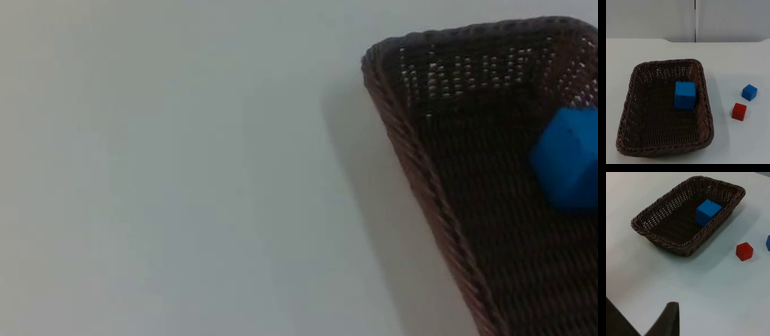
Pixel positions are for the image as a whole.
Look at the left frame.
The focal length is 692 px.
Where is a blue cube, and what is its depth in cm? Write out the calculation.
Pixel: (570, 157)
Opposite edges: (564, 107), (564, 209)
Size in the image = 209 − 107 = 102 px
Physical size ≈ 7.0 cm
Distance = focal length × physical size / size in the image = 692 × 7.0 / 102 = 47.5 cm
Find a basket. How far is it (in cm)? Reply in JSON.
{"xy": [417, 165], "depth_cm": 44.8}
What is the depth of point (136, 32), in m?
0.64
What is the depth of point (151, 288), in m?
0.46
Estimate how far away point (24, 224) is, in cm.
49.4
